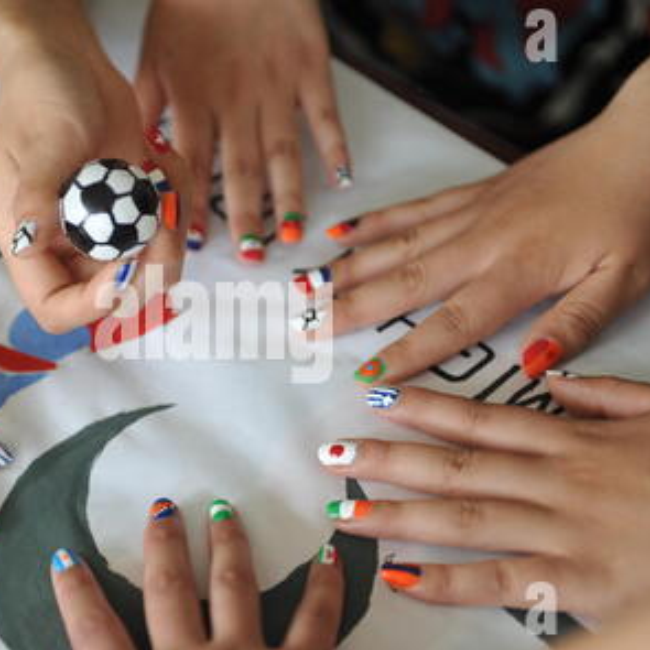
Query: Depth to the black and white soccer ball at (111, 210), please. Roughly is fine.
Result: Roughly 51 cm from the viewpoint.
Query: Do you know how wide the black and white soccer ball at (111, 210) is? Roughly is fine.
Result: About 4 cm across.
